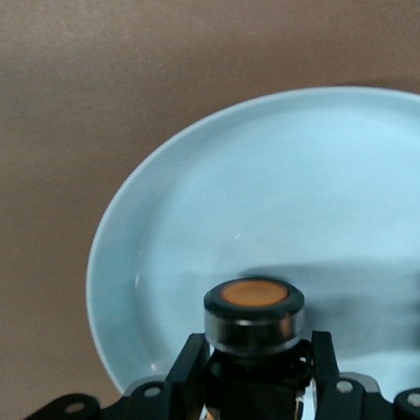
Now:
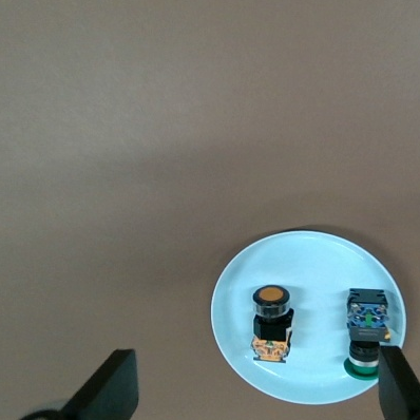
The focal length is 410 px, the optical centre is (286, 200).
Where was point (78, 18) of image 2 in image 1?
out of view
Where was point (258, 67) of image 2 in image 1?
out of view
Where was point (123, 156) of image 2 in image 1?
out of view
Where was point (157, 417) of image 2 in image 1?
out of view
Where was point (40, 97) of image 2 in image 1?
out of view
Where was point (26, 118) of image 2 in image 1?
out of view
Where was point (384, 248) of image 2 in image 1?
out of view
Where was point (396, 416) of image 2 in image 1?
on the gripper
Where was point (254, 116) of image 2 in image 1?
out of view
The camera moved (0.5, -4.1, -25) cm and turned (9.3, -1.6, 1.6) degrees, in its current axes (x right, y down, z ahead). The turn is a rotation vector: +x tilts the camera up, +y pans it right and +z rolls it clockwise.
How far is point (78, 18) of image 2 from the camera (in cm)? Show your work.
Same point in image 1: out of view, so can't triangulate
Depth ≈ 35.8 cm
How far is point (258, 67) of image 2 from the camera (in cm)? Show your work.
Same point in image 1: out of view, so can't triangulate
Depth ≈ 34.9 cm
